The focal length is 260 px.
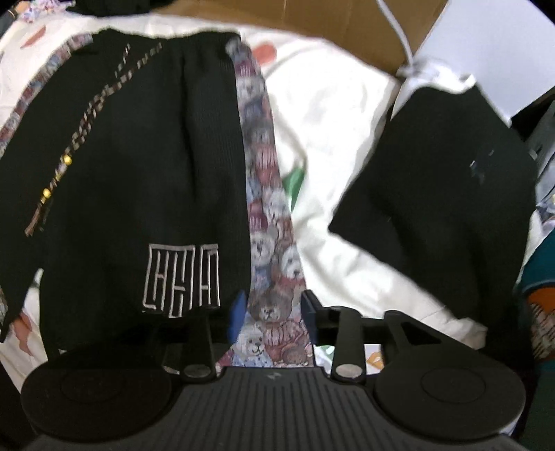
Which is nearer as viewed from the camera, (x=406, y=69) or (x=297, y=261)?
(x=297, y=261)

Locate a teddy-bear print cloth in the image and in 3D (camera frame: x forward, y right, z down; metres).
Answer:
[267,243], at (0.256, -0.008, 0.008)

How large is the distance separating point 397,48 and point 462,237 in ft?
0.964

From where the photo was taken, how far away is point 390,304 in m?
0.256

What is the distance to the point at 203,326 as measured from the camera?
0.079 metres

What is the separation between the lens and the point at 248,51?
26.0 centimetres

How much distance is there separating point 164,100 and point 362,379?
344mm

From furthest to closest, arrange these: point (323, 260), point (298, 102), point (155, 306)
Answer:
point (298, 102) → point (323, 260) → point (155, 306)

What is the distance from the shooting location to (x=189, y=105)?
0.816ft

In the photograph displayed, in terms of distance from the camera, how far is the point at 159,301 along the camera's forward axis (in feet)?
0.766

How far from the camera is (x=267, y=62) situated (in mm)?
304

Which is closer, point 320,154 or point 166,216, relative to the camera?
point 166,216

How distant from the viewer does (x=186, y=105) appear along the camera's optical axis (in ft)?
0.826

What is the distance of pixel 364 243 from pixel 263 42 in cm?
32.8

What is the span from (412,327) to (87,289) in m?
0.300

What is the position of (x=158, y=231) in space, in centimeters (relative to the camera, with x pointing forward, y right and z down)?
(25.1, -12.3, -0.4)

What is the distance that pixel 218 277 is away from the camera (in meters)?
0.242

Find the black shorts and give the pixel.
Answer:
(139, 173)

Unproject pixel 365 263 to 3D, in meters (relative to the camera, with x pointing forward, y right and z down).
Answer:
(0.264, 0.096, 0.029)
